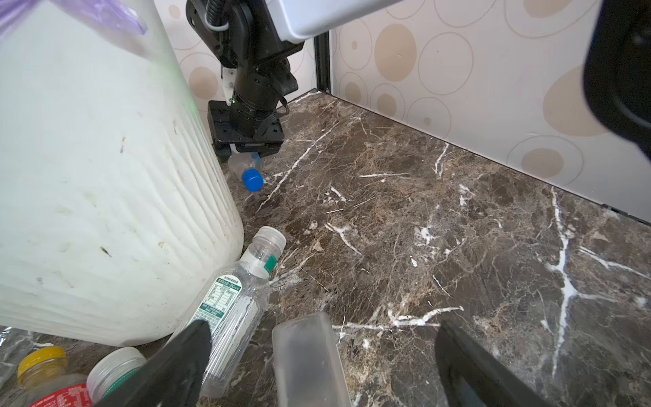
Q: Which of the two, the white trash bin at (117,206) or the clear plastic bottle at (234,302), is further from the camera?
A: the clear plastic bottle
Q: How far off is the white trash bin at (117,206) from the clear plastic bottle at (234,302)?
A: 12.4 centimeters
